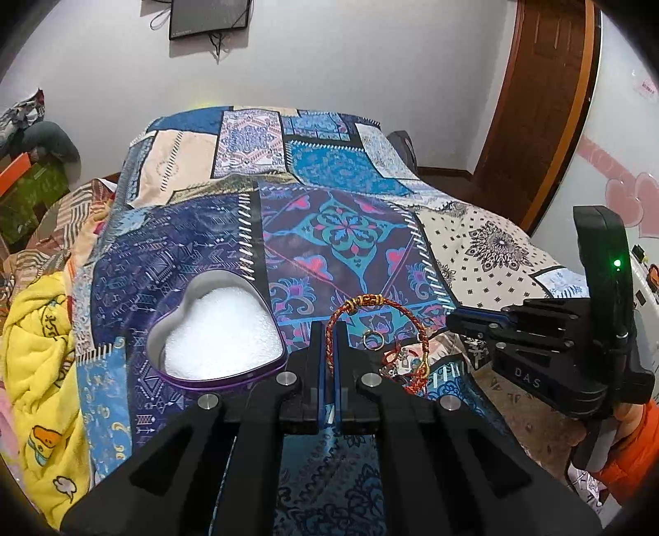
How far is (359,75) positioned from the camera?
3.822ft

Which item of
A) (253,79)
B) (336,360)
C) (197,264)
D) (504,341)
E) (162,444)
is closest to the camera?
(162,444)

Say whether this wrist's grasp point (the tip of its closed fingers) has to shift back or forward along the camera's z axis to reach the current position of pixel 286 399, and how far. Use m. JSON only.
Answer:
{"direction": "back", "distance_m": 0.060}

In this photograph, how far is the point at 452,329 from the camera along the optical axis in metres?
0.18

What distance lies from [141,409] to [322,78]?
1532 mm

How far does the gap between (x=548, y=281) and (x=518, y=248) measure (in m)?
0.08

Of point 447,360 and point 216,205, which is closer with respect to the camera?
point 447,360

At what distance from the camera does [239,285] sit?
19.0 centimetres

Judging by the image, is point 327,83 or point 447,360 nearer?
point 447,360

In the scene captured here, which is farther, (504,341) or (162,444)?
(504,341)

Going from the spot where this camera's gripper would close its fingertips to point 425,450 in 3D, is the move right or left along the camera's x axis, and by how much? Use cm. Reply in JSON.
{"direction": "right", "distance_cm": 2.4}

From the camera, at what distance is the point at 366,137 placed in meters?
0.69

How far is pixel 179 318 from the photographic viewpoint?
16.3cm

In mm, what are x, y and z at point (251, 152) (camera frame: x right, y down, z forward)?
(-189, -270, 541)

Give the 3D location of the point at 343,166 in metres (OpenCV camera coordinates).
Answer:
(0.030, -0.244, 0.589)

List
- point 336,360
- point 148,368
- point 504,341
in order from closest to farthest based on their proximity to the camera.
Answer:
point 336,360
point 504,341
point 148,368

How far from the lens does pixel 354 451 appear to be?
0.437ft

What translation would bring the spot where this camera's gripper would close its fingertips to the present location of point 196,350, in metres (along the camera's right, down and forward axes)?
(-0.094, 0.025, 0.021)

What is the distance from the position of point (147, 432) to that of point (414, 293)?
0.28m

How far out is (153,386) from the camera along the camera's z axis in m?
0.14

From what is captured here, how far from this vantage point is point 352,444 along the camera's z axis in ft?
0.45

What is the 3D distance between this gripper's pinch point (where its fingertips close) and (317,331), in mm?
24

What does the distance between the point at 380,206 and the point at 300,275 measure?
0.16m

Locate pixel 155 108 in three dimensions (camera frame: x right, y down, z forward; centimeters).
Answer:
(-93.4, -83.9, 90.9)

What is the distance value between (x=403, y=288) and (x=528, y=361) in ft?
0.54

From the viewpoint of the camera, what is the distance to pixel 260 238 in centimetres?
25.7

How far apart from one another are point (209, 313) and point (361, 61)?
60.86 inches
